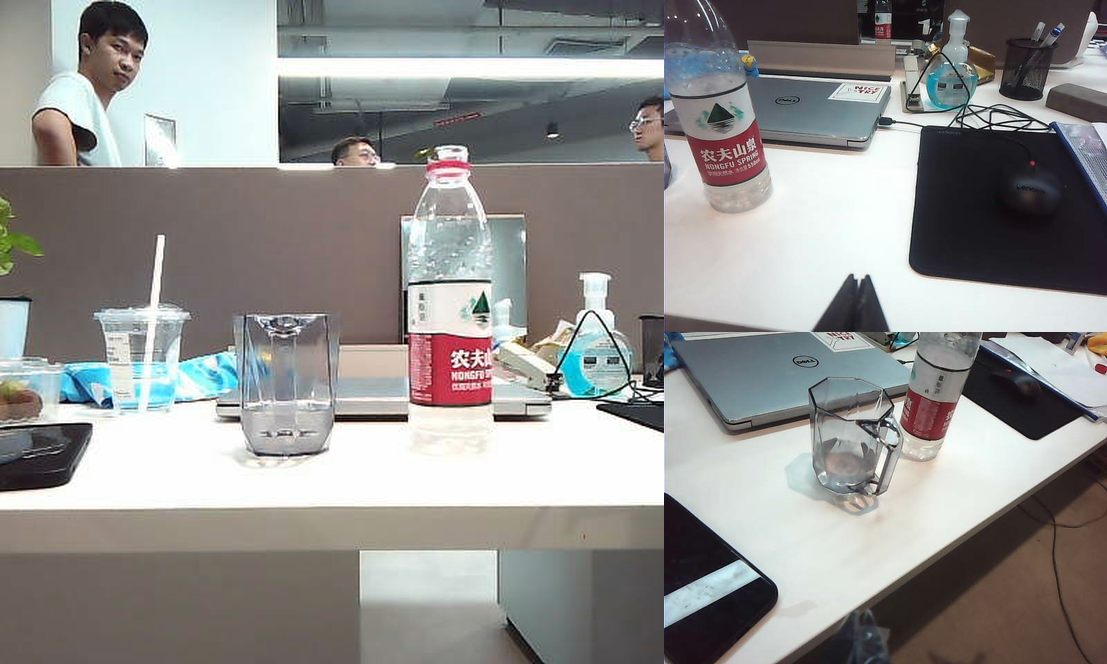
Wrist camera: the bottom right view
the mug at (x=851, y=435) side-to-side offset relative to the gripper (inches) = 1 to the left
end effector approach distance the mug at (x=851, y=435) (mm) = 211
